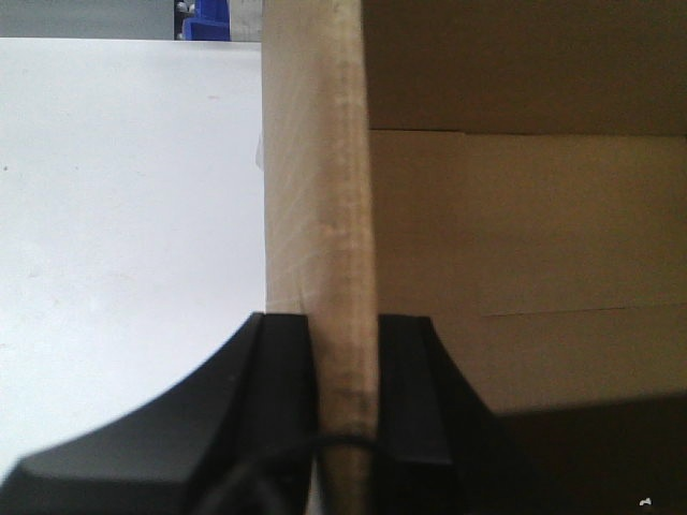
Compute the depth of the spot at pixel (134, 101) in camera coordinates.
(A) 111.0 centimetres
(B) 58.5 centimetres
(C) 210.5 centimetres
B
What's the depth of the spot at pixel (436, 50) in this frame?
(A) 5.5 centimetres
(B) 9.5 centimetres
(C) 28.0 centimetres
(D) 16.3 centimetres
C
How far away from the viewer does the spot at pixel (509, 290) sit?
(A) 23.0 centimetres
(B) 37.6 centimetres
B
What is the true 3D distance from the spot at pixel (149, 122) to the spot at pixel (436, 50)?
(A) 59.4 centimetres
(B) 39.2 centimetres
B
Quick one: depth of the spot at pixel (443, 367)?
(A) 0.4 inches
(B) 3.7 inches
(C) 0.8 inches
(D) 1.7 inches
B
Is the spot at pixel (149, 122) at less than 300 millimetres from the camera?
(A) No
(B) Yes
A
